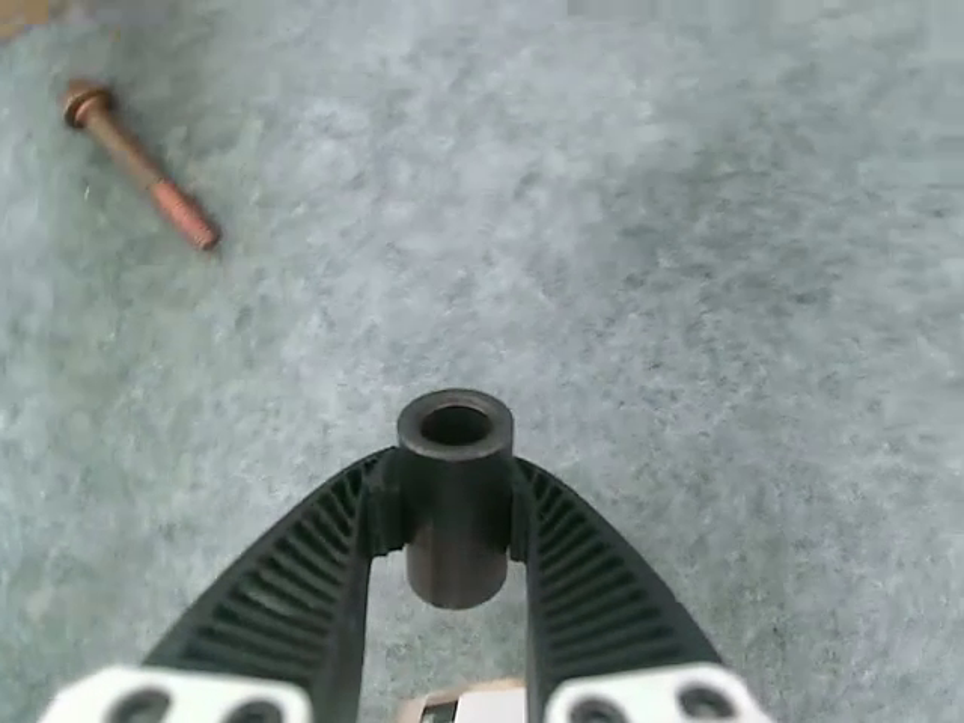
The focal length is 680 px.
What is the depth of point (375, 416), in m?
0.254
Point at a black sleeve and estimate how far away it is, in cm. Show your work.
Location: (455, 520)
Endpoints: (438, 607), (444, 390)
Apparent span = sqrt((444 - 438)^2 + (607 - 390)^2) = 217 px
Actual span: about 4.1 cm
Depth = focal length * actual span / apparent span = 680 * 4.1 / 217 = 12.8 cm
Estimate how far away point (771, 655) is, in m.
0.244
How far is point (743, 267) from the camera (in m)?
0.247
